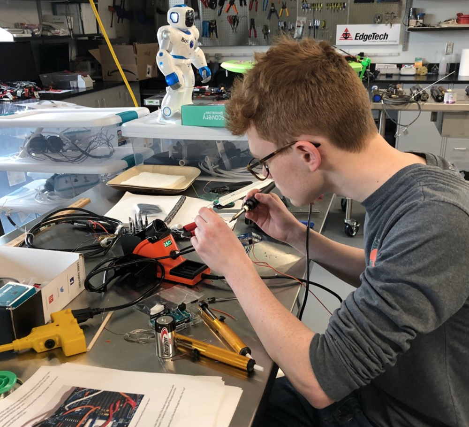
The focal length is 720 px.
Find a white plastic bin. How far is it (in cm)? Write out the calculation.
Location: (187, 146)
Endpoints: (122, 133), (249, 158)
Size in the image = √((249 - 122)² + (158 - 133)²) = 129 px
Real size ≈ 36.5 cm
Depth = focal length · real size / size in the image = 720 · 36.5 / 129 = 203.7 cm
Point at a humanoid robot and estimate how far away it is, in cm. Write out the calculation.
Location: (179, 61)
Endpoints: (176, 123), (182, 4)
Size in the image = √((182 - 176)² + (123 - 4)²) = 119 px
Real size ≈ 33.0 cm
Depth = focal length · real size / size in the image = 720 · 33.0 / 119 = 199.7 cm
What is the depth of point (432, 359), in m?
1.171
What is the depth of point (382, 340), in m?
1.113
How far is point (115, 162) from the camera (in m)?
2.092
